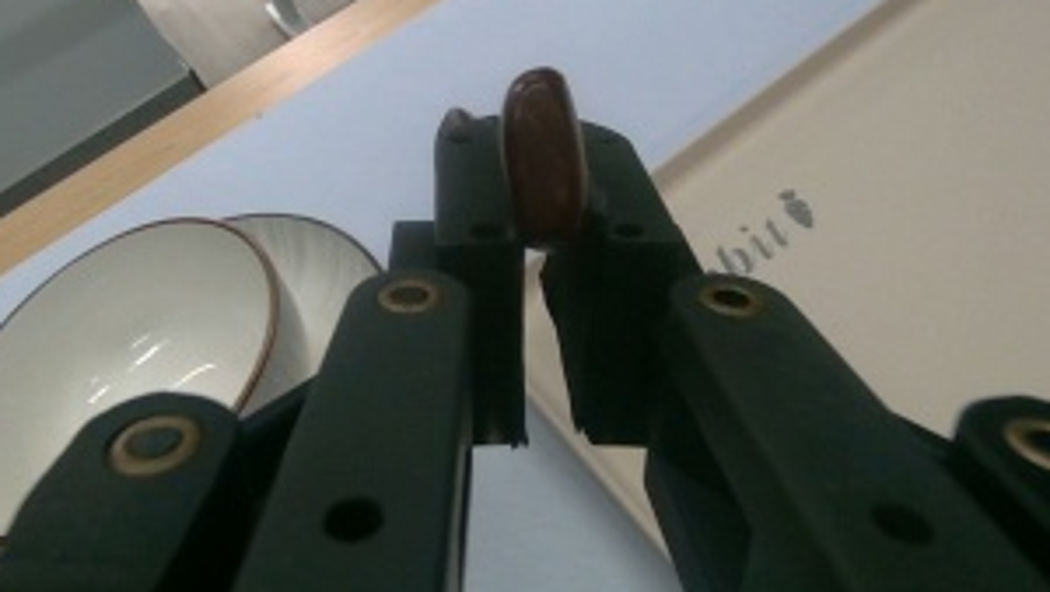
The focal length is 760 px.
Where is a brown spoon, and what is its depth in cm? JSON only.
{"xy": [540, 155], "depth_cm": 9.4}
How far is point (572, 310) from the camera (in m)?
0.095
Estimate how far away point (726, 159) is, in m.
0.313
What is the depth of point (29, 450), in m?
0.254
